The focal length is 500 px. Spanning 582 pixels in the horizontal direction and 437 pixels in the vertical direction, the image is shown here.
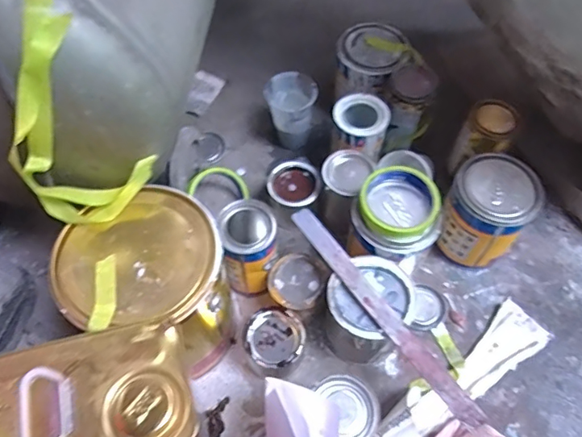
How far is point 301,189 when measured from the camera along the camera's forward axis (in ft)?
2.328

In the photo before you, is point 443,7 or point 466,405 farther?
point 443,7

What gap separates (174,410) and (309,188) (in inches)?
15.77

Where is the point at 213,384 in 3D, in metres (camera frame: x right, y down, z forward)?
(-0.098, 0.210, 0.630)

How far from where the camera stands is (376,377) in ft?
2.086

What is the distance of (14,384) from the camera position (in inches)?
14.90

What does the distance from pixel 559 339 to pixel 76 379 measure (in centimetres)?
59.3

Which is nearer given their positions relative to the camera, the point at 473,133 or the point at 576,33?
the point at 576,33

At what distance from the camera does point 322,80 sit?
88.3 centimetres

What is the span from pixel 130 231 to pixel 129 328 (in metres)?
0.129

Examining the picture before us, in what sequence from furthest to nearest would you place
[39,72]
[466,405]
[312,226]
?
1. [312,226]
2. [466,405]
3. [39,72]

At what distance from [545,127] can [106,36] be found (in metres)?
0.705

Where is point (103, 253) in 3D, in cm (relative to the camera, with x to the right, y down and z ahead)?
(-18.4, 3.4, 49.0)

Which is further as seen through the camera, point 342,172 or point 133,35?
point 342,172

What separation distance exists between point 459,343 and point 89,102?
20.79 inches

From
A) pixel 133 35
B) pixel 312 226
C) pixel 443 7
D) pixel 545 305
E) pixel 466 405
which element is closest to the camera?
pixel 133 35

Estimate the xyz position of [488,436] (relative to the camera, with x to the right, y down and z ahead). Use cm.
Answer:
(21.7, 24.0, 54.8)

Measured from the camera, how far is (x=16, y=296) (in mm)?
607

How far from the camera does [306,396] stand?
490mm

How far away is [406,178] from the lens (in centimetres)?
61.8

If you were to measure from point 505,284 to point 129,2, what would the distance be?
23.19 inches

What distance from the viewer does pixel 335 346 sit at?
2.111ft

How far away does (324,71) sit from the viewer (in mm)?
885
